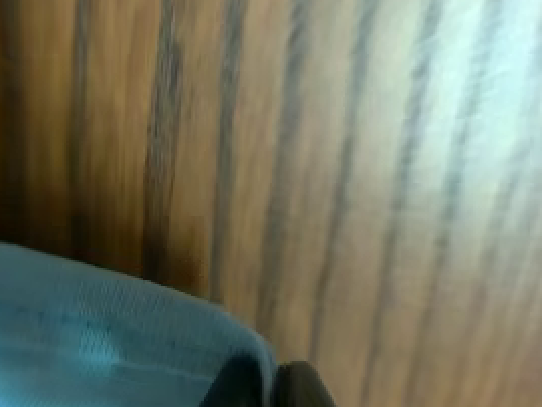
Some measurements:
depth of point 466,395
14cm.
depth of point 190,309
11cm.
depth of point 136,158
10cm.
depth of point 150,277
11cm.
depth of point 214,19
9cm.
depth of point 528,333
14cm.
